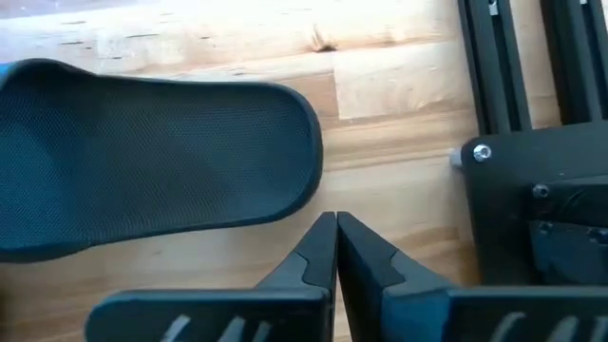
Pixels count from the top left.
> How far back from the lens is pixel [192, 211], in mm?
185 mm
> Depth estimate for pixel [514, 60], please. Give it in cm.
18.6 cm
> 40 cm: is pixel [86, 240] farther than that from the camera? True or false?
false
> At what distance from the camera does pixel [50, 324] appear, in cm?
18.4 cm
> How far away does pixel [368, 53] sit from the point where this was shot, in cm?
20.2 cm
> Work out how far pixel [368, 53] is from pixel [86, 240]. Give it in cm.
20.8 cm
